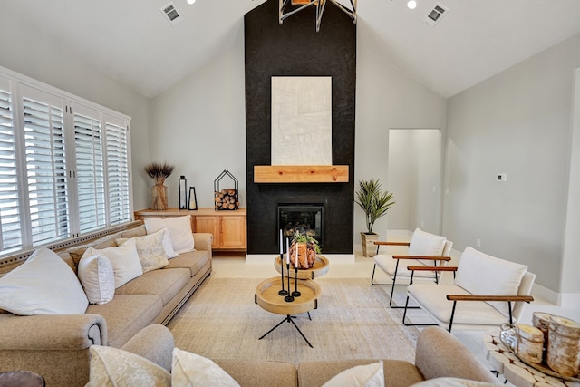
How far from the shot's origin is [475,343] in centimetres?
244

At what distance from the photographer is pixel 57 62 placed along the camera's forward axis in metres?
3.03

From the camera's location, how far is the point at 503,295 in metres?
2.11

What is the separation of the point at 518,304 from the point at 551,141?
228 cm

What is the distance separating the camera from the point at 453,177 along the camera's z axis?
202 inches

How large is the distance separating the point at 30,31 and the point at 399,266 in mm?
4743

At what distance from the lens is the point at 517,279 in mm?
2070

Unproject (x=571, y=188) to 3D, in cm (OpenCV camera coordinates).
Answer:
(317, -6, 297)

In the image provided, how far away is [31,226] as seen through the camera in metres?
2.53

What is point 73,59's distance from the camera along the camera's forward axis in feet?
10.7

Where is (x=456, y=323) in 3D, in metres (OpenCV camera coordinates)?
(1.31, 1.02, 2.08)

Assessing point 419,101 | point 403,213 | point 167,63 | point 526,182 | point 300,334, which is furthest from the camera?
point 403,213

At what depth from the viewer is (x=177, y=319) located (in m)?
2.82

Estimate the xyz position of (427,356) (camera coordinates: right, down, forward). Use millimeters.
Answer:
(717, 851, 1376)

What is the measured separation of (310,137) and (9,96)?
364 cm

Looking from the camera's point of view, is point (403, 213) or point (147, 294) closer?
point (147, 294)

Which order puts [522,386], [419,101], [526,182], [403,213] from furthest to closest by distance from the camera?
1. [403,213]
2. [419,101]
3. [526,182]
4. [522,386]

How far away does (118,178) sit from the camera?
399 cm

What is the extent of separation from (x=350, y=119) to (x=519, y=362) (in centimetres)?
398

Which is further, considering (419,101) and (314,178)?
(419,101)

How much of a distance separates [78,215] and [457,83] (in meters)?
6.18

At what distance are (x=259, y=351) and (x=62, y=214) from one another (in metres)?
2.60

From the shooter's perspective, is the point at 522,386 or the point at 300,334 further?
the point at 300,334
